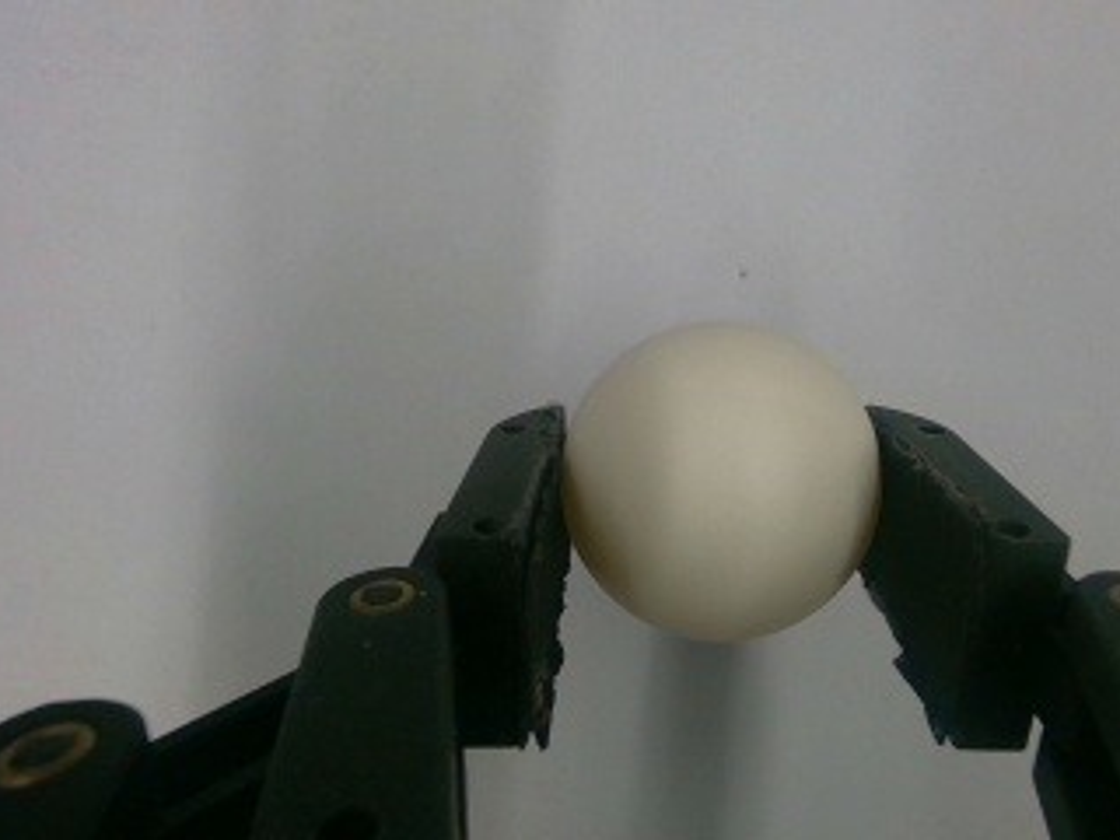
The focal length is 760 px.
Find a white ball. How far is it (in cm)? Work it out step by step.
Pixel: (722, 456)
Endpoints: (565, 483), (876, 483)
Apparent size = 876 - 565 = 311 px
Actual size ≈ 3.3 cm
Depth = focal length · actual size / apparent size = 760 · 3.3 / 311 = 8.1 cm
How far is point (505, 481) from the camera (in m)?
0.077
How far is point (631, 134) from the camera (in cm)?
15.3
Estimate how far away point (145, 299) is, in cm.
16.2
